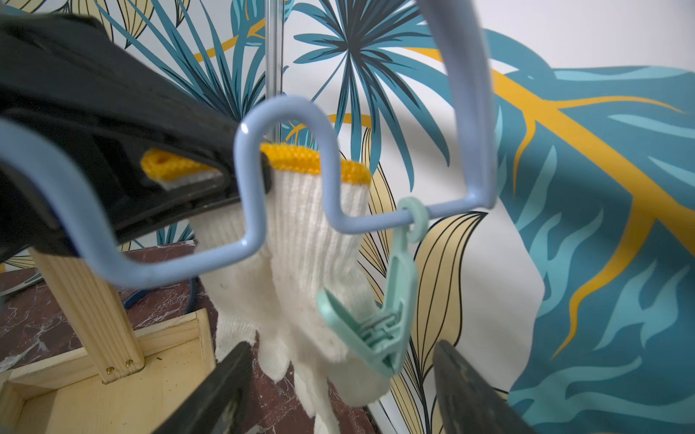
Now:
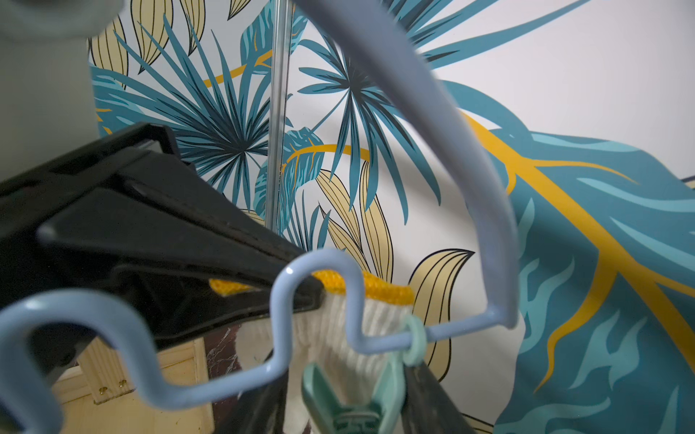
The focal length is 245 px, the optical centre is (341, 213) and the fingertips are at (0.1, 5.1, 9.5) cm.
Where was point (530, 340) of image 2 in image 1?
[550, 302]
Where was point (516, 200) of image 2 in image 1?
[535, 151]
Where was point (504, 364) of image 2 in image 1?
[520, 329]
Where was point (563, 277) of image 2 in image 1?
[589, 229]
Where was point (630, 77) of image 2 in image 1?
out of view
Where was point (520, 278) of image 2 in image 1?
[539, 235]
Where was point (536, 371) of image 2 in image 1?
[556, 334]
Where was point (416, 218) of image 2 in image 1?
[423, 182]
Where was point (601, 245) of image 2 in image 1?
[635, 190]
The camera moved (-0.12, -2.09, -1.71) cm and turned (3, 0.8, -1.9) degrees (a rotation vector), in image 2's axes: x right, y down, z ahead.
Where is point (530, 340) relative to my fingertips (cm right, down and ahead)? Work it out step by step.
In image 1: (550, 302)
Lens distortion: small, but non-square pixels can throw off triangulation
Depth ≈ 21.5 cm
Right of the camera ≈ 16.7 cm
Down from the camera ≈ 10.4 cm
Offset = (right, down, depth) - fingertips = (16.7, 10.4, 21.5) - (0.1, 5.1, 9.5) = (16.6, 5.3, 12.0) cm
Between the fingers? no
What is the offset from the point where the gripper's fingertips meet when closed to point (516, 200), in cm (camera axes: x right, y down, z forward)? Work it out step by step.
In image 1: (535, 151)
Lens distortion: small, but non-square pixels can throw off triangulation
Depth ≈ 21.8 cm
Right of the camera = (x - centre x) * depth / focal length = (516 - 341) * 21.8 / 245 = 15.6 cm
Down from the camera = (y - centre y) * depth / focal length = (200 - 213) * 21.8 / 245 = -1.2 cm
Offset = (right, down, depth) - fingertips = (15.6, -1.2, 21.8) - (0.1, 5.1, 9.5) = (15.5, -6.3, 12.3) cm
Between the fingers? no
